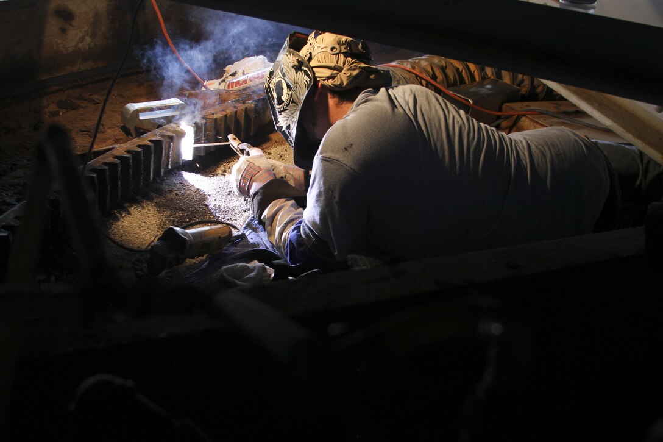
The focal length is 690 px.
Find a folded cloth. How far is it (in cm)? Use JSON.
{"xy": [247, 274], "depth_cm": 199.1}
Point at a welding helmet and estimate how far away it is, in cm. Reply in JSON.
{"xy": [311, 69], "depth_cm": 193.8}
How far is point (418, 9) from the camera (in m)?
1.111
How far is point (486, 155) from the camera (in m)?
1.731
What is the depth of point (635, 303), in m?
1.416
